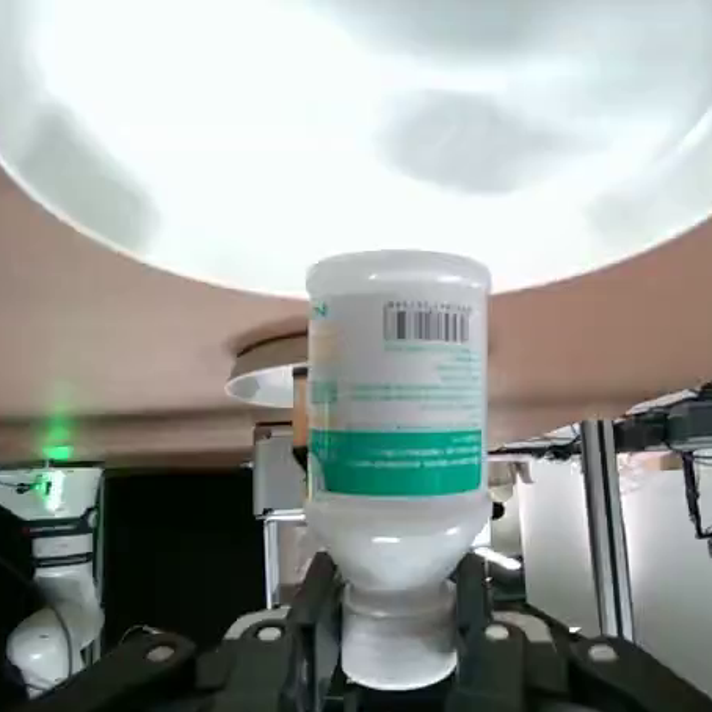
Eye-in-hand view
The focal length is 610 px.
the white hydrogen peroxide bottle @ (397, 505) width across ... 4.0 centimetres
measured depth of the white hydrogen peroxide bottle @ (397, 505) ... 12.9 centimetres
